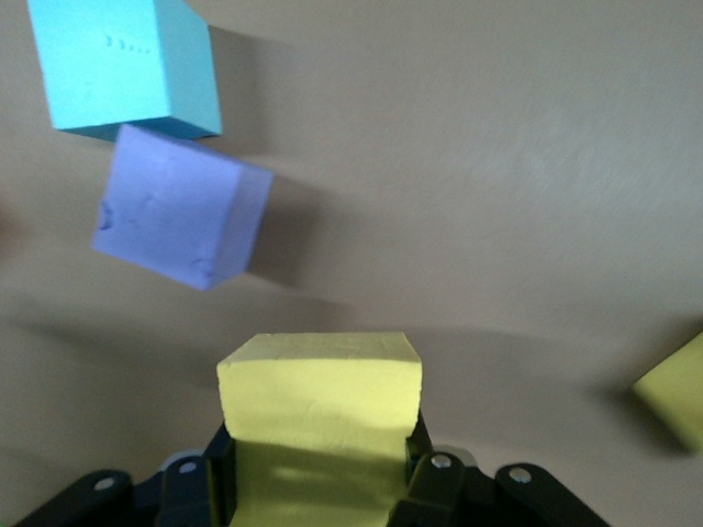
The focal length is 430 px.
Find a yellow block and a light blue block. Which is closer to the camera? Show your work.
Yellow block: at (321, 406), depth: about 12.5 cm
Light blue block: at (123, 60), depth: about 18.4 cm
Compare the depths: 12.5 < 18.4
Closer to the camera: yellow block
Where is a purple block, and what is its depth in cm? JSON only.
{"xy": [181, 208], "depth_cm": 19.3}
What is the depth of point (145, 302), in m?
0.265
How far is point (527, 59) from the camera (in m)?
0.220
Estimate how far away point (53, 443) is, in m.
0.290
